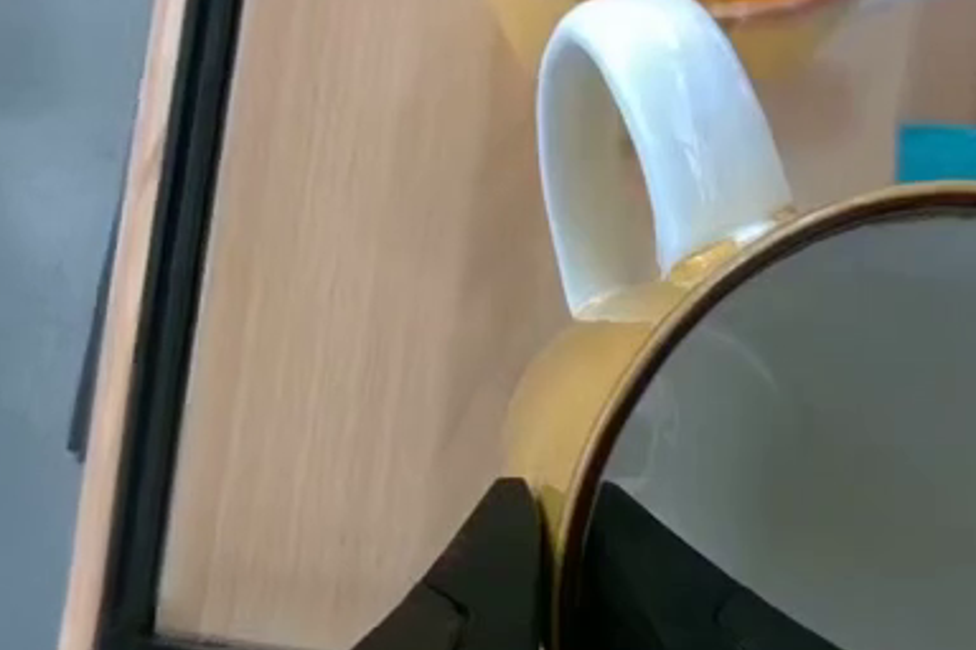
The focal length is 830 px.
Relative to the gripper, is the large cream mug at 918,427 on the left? No.
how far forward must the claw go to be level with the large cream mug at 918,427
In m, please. Approx. 0.017 meters.
